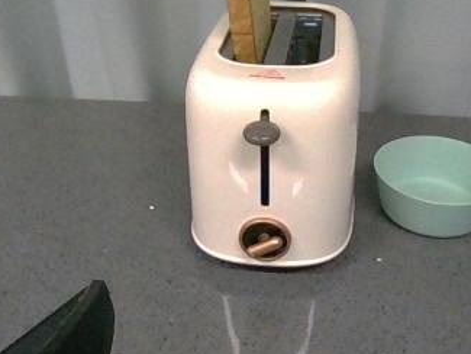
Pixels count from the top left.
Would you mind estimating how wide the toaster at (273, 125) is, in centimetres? 12.1 centimetres.
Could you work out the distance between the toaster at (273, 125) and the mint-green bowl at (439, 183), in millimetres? 264 millimetres.
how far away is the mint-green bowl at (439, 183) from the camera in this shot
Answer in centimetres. 58.6 centimetres.
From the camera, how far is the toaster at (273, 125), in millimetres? 383 millimetres.
